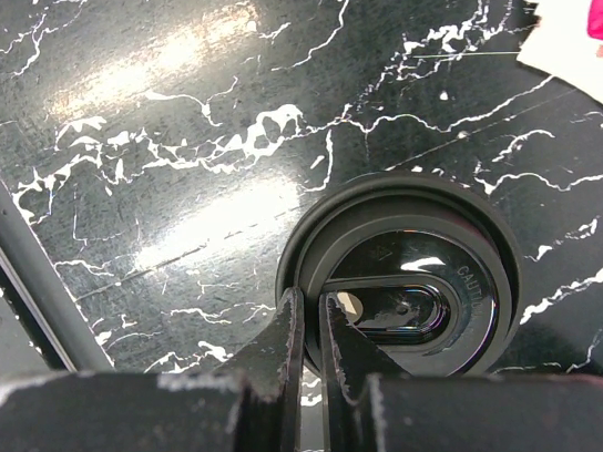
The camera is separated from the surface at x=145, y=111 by 28.4 cm.
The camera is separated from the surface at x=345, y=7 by 26.5 cm.
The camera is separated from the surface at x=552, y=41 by 24.7 cm.
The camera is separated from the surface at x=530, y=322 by 29.8 cm.
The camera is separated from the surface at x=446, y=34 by 26.4 cm.
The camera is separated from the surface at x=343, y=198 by 14.5 cm.
